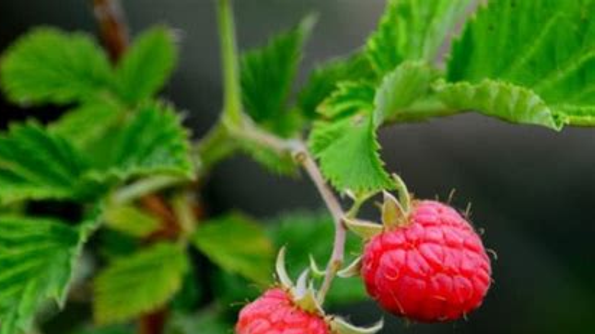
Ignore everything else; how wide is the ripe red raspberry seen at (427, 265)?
1.7 cm

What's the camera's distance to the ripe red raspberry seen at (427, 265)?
26.7 cm

